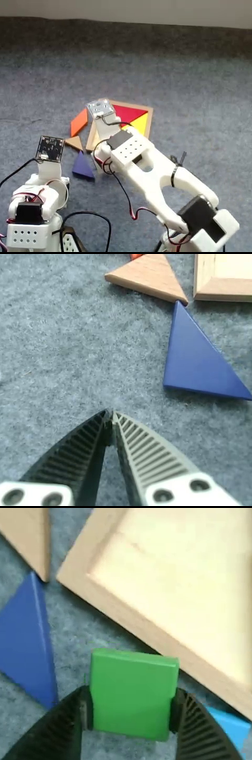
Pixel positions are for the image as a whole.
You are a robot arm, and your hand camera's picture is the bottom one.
[request] Report the point-to-point distance between the dark blue triangle near x=20, y=640 and the wooden tray near x=176, y=568.
[reply] 7.6 centimeters
[request] Which would the camera see as farther away: the dark blue triangle near x=20, y=640 or the surface at x=43, y=747?
[reply] the dark blue triangle near x=20, y=640
[request] Quick one: depth of the wooden tray near x=176, y=568?
[reply] 12.2 centimeters
